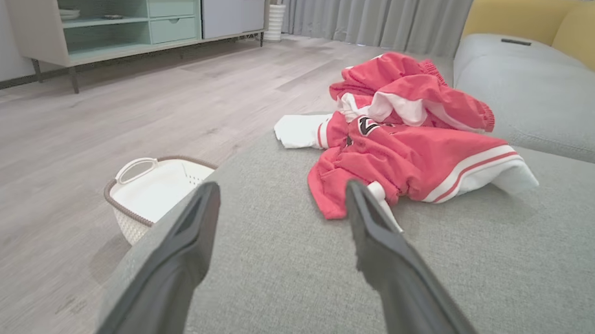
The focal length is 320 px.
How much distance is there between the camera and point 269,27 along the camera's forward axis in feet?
11.149

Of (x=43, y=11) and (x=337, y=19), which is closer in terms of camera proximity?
(x=43, y=11)

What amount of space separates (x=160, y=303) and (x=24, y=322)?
2.418 feet

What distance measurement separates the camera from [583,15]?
2006 mm

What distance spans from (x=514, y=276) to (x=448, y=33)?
3911 mm

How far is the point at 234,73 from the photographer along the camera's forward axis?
2.185 m

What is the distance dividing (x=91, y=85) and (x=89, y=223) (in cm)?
127.4

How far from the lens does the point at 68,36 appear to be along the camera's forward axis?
170.2 centimetres

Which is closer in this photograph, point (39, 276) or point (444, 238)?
point (444, 238)

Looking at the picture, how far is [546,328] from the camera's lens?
22.6 cm

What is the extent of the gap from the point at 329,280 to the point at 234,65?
2.356 metres

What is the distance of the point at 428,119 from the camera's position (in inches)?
15.09

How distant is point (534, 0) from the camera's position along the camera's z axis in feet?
7.940

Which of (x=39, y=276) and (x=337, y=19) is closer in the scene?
(x=39, y=276)

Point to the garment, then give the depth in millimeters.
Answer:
(410, 150), 322 millimeters

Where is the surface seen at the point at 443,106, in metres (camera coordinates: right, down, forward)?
(0.160, -0.067, 0.354)

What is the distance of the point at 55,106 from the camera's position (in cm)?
142.1

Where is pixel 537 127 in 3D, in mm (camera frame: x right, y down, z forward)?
(516, -86, 695)
